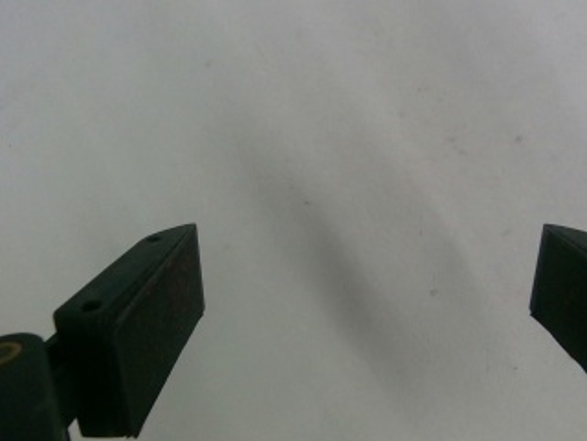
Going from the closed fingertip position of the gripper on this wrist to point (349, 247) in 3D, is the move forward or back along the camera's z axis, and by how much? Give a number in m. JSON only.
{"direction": "forward", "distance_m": 0.042}

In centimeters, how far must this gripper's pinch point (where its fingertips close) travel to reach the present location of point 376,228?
4.2

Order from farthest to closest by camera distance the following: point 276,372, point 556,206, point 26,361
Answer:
point 276,372
point 556,206
point 26,361

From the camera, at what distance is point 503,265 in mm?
144

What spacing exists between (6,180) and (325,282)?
13.8 cm

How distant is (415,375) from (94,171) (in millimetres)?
152

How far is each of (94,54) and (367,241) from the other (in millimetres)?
131

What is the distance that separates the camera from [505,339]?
5.74 inches

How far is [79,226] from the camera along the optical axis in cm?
17.1

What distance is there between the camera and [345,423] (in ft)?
0.518

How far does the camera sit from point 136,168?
0.543 ft

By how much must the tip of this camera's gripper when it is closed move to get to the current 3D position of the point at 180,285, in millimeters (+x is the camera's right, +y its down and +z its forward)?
(-43, 8, -23)

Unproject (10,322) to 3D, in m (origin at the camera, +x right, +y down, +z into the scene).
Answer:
(-0.119, 0.043, 0.180)

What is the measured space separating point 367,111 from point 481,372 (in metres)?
0.109

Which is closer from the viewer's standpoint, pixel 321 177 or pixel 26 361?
pixel 26 361

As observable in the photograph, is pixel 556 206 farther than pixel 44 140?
No

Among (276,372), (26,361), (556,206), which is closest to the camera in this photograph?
(26,361)

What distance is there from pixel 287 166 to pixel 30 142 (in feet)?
0.349

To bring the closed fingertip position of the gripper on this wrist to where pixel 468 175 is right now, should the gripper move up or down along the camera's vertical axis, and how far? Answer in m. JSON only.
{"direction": "up", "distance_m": 0.023}

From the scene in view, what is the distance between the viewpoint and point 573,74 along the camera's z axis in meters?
0.136

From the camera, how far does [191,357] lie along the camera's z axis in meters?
0.167

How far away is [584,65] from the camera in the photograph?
135 millimetres

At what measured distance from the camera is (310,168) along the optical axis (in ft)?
0.505

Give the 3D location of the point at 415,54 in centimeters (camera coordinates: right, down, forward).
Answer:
(4.5, -6.2, 14.4)

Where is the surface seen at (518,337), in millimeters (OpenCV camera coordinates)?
(86, 45, 145)

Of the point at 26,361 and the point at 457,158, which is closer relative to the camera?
the point at 26,361

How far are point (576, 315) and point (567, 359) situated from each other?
87mm
